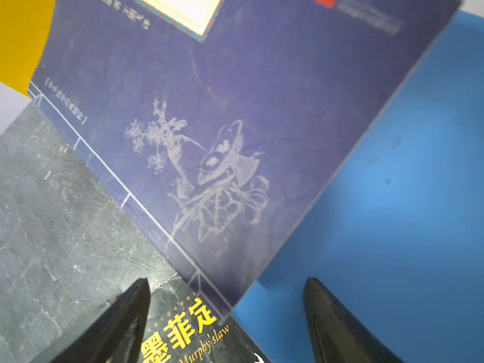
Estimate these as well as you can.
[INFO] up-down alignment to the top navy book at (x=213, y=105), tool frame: up by 73 millimeters
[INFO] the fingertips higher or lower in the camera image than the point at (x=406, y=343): higher
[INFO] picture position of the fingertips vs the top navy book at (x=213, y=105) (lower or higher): lower
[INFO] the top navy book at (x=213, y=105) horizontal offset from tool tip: left by 4 millimeters
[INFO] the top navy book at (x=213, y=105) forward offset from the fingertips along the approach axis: 29 millimeters
